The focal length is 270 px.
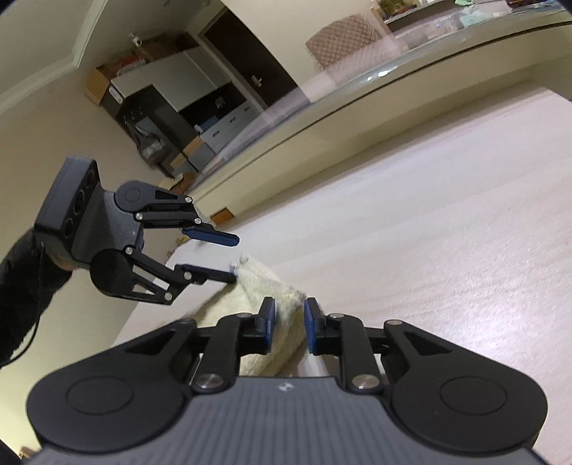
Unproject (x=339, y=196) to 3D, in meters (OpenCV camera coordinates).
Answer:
(0.042, -0.040, 0.219)

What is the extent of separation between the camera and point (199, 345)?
0.271ft

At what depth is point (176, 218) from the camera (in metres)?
0.240

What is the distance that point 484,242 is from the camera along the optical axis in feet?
0.315

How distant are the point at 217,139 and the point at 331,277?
108.74 inches

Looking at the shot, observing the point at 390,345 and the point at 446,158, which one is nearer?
the point at 390,345

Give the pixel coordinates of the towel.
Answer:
(264, 286)

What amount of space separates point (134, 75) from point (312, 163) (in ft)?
8.957

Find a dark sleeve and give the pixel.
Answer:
[21, 286]

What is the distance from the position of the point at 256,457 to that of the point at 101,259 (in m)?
0.217

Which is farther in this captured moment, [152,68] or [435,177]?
[152,68]

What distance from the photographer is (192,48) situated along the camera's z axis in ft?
8.293

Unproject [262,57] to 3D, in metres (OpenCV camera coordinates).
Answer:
(-0.333, -2.315, 2.719)

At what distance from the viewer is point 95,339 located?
4.999 feet

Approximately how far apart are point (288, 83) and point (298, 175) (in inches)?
126.65

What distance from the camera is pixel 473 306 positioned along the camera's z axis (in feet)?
0.269

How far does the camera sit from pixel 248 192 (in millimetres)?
384

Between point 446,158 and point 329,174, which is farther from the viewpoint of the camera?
point 329,174

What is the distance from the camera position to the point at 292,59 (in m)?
1.457
